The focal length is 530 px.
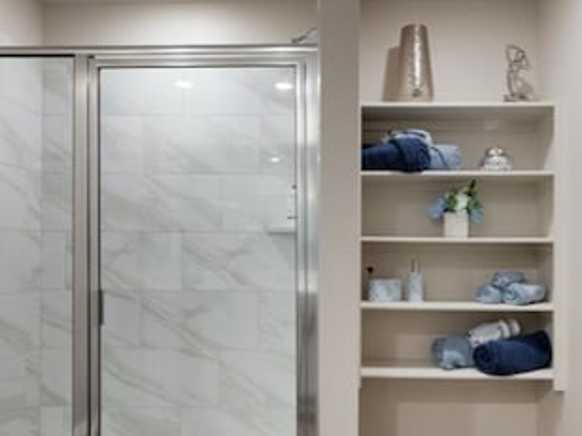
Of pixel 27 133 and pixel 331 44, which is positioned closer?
pixel 331 44

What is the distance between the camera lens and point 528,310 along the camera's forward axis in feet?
7.84

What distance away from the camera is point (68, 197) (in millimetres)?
2160

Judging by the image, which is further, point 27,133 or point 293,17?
point 293,17

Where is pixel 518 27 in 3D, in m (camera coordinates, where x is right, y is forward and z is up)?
(1.18, 2.71, 0.98)

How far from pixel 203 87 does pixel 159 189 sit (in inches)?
19.1

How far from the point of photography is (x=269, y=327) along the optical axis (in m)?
2.34

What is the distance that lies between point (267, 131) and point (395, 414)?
1.57m

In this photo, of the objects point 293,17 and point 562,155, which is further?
point 293,17

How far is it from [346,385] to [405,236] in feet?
3.82

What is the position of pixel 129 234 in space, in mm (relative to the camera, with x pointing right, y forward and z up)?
(-672, 2308, -77)

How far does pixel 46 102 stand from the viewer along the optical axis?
2228 mm

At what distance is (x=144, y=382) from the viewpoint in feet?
7.94

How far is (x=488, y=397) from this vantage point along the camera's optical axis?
2.62 meters

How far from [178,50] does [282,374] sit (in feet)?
4.37

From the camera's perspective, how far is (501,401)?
2.61 meters

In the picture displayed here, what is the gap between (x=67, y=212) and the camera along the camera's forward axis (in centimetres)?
218

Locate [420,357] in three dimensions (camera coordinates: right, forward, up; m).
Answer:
(0.68, 2.67, -0.73)

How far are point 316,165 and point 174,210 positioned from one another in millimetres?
802

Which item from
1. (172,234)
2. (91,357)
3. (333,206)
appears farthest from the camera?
(172,234)

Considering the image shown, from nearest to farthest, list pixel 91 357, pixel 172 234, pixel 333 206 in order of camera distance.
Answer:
pixel 333 206
pixel 91 357
pixel 172 234

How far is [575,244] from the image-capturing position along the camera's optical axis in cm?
223

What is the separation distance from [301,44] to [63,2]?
1.59 metres
